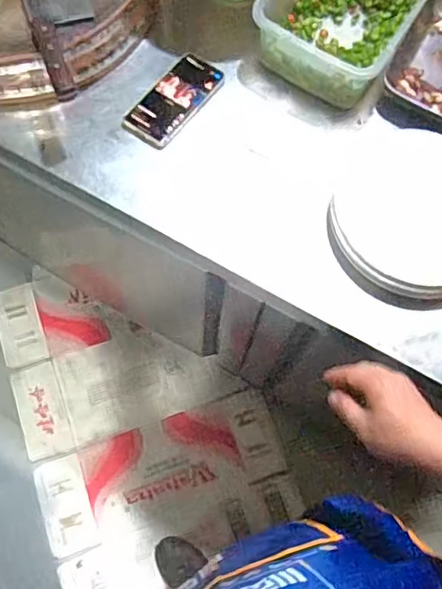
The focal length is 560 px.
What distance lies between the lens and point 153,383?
1458 millimetres

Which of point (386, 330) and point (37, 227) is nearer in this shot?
point (386, 330)

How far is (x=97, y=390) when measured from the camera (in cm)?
145.6

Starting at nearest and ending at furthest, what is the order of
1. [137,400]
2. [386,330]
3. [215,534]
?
1. [386,330]
2. [215,534]
3. [137,400]

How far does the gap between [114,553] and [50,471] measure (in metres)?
0.249

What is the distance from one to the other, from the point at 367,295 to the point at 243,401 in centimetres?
73.4

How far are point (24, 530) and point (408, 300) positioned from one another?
107.4 cm

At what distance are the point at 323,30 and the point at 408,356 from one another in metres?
0.539

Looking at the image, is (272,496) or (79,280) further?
(79,280)

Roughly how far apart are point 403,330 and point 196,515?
818 mm

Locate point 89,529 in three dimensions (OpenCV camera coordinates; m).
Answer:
(-0.314, 0.565, 1.340)

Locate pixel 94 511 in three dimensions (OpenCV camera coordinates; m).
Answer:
(-0.306, 0.526, 1.353)

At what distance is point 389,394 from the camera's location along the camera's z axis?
1.717 feet

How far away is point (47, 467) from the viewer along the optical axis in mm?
1374

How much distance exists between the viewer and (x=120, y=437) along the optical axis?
1.405m

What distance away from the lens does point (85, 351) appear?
58.61 inches

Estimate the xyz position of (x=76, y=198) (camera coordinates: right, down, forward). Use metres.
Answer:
(-0.210, -0.140, 0.830)

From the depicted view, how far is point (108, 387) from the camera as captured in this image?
146.1cm

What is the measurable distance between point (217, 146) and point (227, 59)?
0.159m

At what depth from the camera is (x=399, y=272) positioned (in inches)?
30.14

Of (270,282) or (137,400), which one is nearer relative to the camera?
(270,282)

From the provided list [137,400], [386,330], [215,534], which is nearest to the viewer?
[386,330]

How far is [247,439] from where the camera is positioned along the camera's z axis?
140.4 cm
